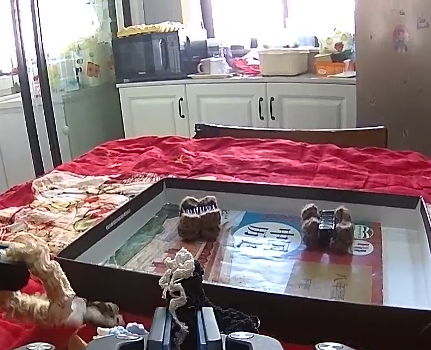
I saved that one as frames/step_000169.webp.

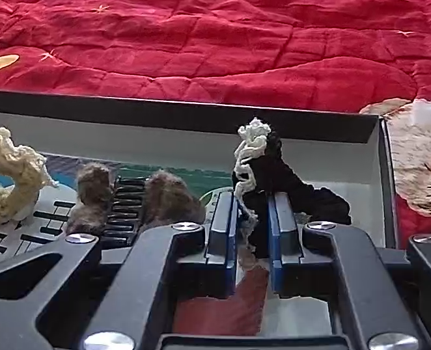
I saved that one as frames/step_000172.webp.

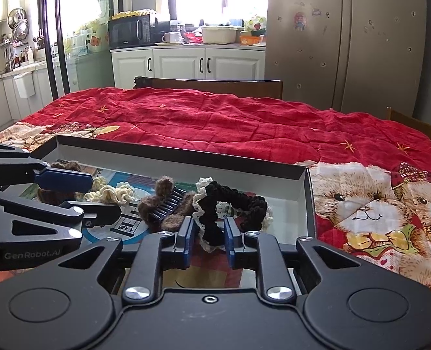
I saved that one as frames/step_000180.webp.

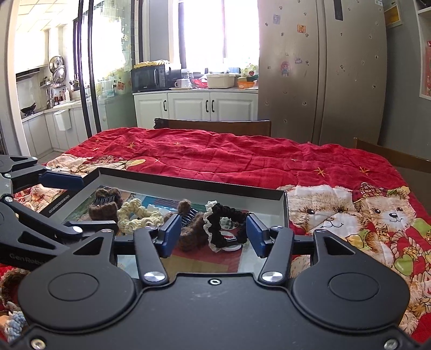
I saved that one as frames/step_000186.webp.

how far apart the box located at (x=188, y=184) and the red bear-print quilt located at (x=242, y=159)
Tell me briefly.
Straight line: 0.6 feet.
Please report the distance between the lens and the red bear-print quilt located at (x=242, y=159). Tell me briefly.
Depth: 1.4 feet.
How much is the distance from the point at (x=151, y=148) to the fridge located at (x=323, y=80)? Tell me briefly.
I get 3.7 feet.
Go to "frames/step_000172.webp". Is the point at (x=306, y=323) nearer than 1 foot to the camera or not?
yes
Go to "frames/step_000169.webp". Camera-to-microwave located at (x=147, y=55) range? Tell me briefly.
Its depth is about 7.3 feet.
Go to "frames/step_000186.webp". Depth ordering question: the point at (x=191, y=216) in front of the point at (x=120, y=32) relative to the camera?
yes
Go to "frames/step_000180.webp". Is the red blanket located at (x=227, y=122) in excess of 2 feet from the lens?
no
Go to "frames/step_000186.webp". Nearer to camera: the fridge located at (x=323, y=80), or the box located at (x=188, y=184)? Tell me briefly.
Should be the box.
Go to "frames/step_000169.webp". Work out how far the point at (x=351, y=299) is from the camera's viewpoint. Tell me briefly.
Close to 1.0 feet.
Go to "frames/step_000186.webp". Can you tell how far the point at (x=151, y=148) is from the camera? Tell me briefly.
1.6 feet, roughly.
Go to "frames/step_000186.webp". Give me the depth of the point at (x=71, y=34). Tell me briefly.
Its depth is about 7.7 feet.
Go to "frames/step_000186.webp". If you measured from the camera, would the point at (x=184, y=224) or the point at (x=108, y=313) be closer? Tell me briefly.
The nearer one is the point at (x=108, y=313).
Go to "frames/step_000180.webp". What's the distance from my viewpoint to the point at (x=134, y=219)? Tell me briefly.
The camera is 0.7 feet from the point at (x=134, y=219).
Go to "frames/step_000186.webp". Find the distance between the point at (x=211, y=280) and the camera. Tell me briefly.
0.2 feet from the camera.
